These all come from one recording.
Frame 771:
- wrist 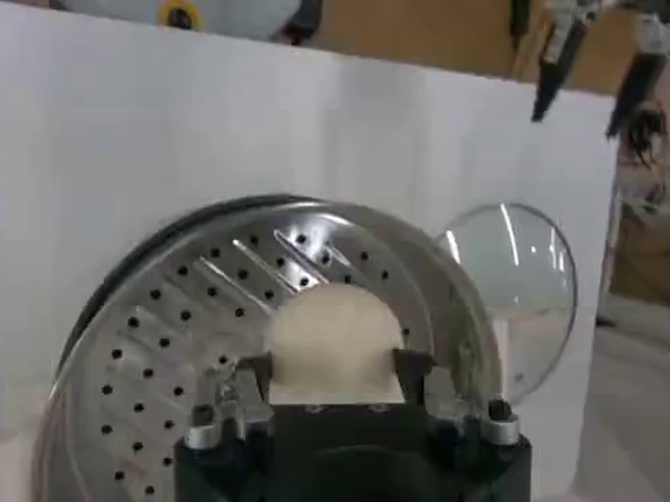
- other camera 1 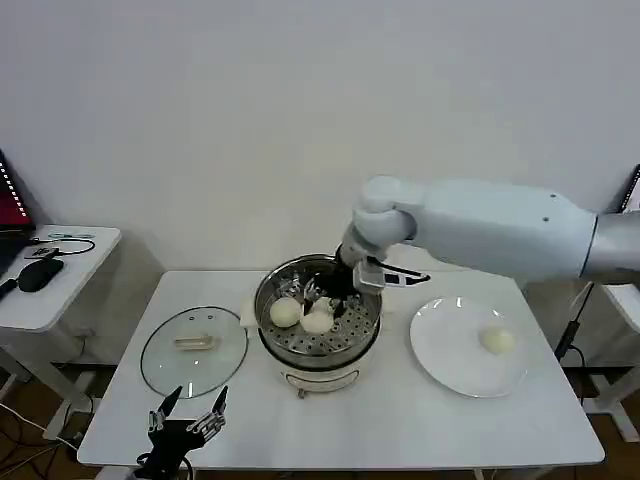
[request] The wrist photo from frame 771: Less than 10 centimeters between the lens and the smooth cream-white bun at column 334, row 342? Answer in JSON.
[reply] {"estimate": false}
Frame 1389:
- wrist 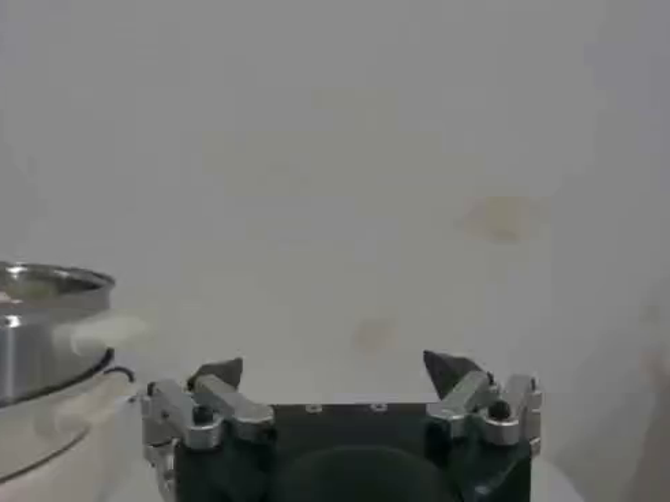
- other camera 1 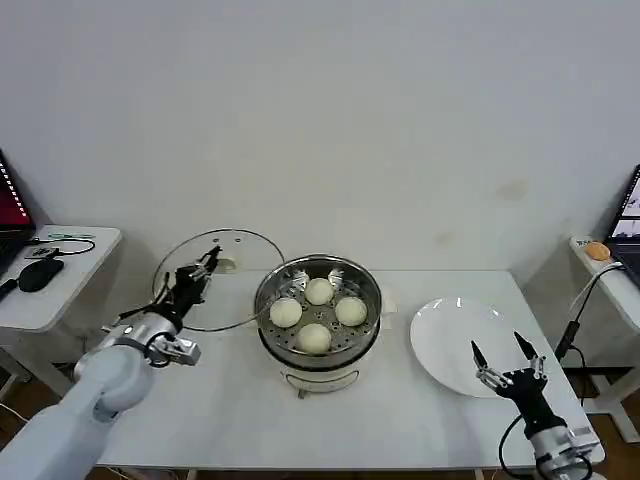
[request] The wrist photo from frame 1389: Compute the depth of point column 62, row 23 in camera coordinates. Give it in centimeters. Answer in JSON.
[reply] {"estimate_cm": 65.3}
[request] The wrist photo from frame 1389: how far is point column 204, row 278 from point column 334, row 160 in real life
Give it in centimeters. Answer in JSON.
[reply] {"estimate_cm": 25.4}
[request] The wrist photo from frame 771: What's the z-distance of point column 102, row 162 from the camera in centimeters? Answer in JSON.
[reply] {"estimate_cm": 39.3}
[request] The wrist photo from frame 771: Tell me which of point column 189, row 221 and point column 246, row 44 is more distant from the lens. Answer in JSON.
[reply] {"estimate": "point column 246, row 44"}
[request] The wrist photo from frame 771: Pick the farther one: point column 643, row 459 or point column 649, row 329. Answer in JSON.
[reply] {"estimate": "point column 649, row 329"}
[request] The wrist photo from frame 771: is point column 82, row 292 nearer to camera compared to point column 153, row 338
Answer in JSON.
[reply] {"estimate": false}
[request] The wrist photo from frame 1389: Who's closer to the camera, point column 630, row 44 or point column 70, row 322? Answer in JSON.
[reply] {"estimate": "point column 70, row 322"}
